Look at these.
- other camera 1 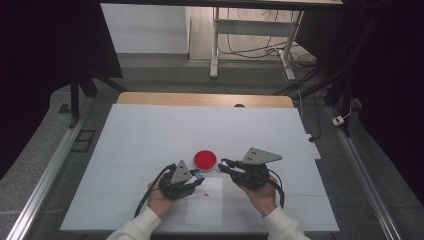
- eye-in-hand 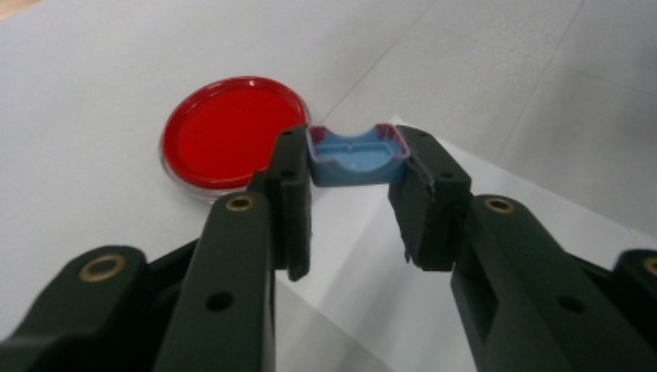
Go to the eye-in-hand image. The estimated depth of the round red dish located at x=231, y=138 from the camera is 17.4 cm.
